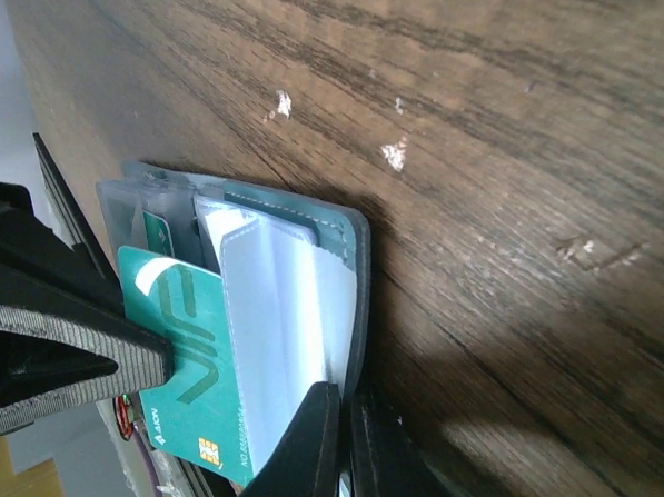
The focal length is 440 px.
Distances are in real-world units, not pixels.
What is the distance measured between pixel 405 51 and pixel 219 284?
0.076 m

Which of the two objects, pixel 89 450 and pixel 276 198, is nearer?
pixel 276 198

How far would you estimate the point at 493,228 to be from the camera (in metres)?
0.060

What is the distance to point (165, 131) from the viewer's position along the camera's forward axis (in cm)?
15.4

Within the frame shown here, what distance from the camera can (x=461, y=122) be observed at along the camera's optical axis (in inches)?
2.37

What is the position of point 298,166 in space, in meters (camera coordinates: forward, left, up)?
(0.094, 0.007, 0.018)

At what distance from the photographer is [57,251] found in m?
0.146

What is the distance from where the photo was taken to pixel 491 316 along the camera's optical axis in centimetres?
6.5

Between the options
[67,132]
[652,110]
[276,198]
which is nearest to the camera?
[652,110]

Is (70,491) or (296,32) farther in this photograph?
(70,491)

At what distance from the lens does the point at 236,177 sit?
0.391ft

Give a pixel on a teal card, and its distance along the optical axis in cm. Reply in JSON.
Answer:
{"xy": [191, 363], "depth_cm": 13.5}

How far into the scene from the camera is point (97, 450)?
3098mm

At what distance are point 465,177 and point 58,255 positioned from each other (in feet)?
0.456

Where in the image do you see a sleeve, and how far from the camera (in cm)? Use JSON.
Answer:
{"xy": [287, 307], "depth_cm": 9.9}

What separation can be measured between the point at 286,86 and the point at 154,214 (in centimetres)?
7.6

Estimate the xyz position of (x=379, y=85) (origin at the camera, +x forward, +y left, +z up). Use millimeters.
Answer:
(70, -8, 26)

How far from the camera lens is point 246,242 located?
98 millimetres

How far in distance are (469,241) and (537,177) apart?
0.047 feet
